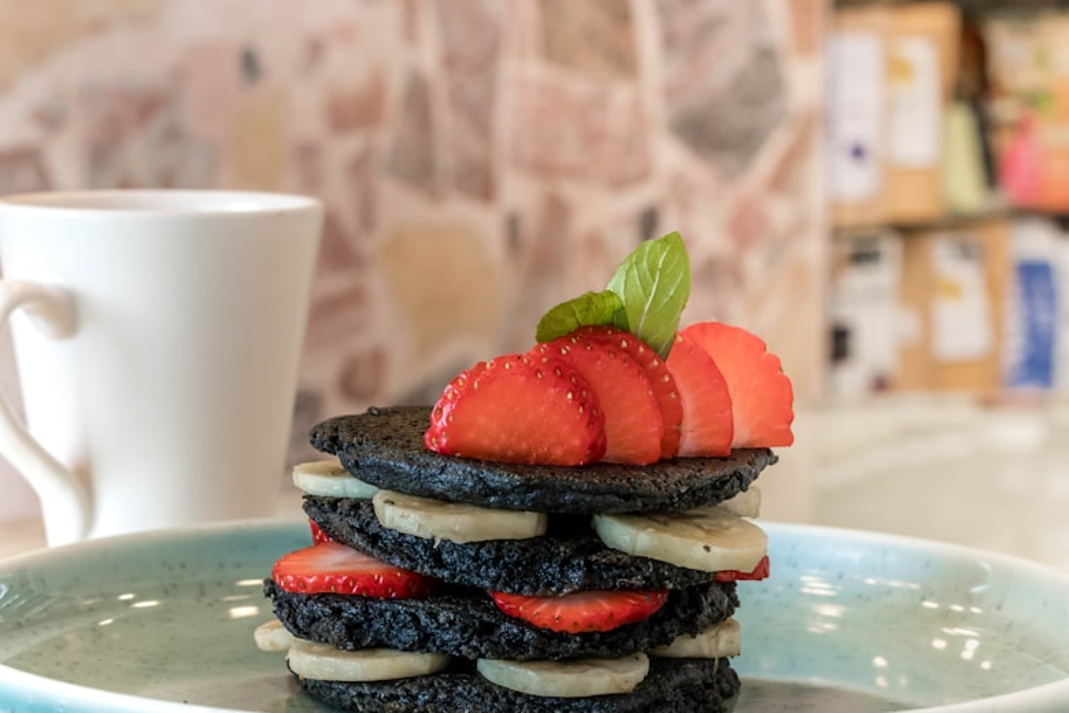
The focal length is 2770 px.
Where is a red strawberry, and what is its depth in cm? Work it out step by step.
Position in the image: (518, 413)
Edges: (432, 412), (602, 416)
Apparent size = sqrt((602 - 432)^2 + (416 - 412)^2) = 170 px
Real size ≈ 3.5 cm
Depth = focal length * real size / apparent size = 2770 * 3.5 / 170 = 57.0 cm
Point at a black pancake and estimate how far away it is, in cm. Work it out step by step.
Position in the image: (483, 623)
Edges: (277, 614), (725, 619)
Apparent size = sqrt((725 - 277)^2 + (619 - 614)^2) = 448 px
Real size ≈ 9.4 cm
Depth = focal length * real size / apparent size = 2770 * 9.4 / 448 = 58.1 cm
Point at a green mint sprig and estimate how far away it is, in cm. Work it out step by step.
Position in the image: (632, 298)
Edges: (537, 340), (690, 270)
Apparent size = sqrt((690 - 537)^2 + (340 - 270)^2) = 168 px
Real size ≈ 3.7 cm
Depth = focal length * real size / apparent size = 2770 * 3.7 / 168 = 61.0 cm
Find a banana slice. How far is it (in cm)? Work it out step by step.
Position in the image: (687, 538)
Edges: (594, 528), (768, 547)
Apparent size = sqrt((768 - 594)^2 + (547 - 528)^2) = 175 px
Real size ≈ 3.6 cm
Depth = focal length * real size / apparent size = 2770 * 3.6 / 175 = 57.0 cm
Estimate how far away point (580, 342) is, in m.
0.596
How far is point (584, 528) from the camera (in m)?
0.577
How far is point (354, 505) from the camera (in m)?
0.600
